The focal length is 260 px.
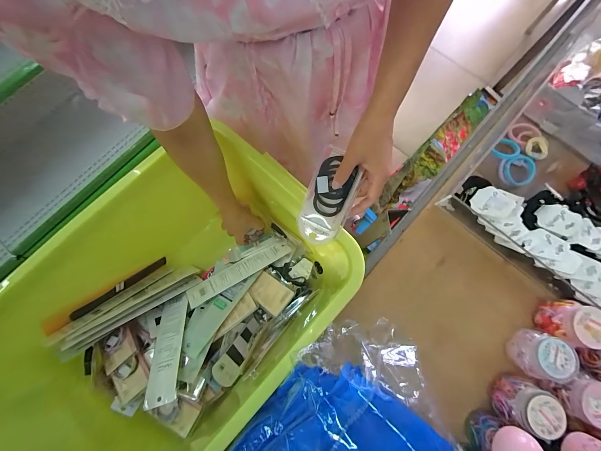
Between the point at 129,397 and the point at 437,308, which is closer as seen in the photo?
the point at 437,308

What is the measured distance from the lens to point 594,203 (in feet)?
1.441

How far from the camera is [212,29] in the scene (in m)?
0.195

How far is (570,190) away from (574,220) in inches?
3.36

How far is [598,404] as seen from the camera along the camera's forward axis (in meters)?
0.321

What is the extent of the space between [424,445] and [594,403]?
0.227 metres

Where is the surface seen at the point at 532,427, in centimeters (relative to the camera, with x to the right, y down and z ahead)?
(28.4, 24.6, 31.7)

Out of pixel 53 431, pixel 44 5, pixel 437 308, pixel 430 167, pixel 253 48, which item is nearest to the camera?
pixel 44 5

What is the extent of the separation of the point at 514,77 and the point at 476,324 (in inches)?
44.88

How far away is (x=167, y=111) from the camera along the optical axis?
0.273 meters

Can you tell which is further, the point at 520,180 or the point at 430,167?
the point at 430,167

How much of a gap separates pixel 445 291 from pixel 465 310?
3.8 centimetres

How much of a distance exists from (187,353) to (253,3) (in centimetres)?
57.1

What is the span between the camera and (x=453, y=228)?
42.8 centimetres

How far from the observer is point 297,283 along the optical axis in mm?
619

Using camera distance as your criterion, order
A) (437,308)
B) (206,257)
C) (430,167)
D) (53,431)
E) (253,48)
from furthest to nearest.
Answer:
(430,167) → (206,257) → (53,431) → (437,308) → (253,48)

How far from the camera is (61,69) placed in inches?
7.92

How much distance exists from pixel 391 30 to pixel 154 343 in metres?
0.690

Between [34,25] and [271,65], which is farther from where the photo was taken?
[271,65]

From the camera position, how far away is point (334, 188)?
0.363 meters

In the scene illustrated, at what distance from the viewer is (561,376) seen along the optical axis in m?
0.327

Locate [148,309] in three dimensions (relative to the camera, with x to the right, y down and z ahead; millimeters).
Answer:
(-343, 189, 587)

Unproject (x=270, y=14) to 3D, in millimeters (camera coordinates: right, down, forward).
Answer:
(-22, -155, 191)
